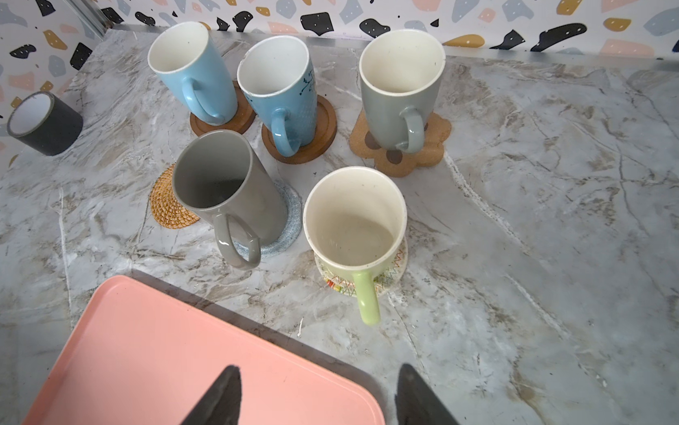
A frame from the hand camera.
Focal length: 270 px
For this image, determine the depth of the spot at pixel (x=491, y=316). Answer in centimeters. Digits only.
27.9
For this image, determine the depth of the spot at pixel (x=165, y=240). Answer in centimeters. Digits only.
36.0
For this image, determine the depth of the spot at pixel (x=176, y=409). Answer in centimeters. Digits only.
27.6
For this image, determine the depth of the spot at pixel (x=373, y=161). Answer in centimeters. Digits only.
36.5
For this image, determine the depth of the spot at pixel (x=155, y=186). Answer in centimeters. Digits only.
39.1
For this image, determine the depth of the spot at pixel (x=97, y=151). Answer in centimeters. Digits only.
44.2
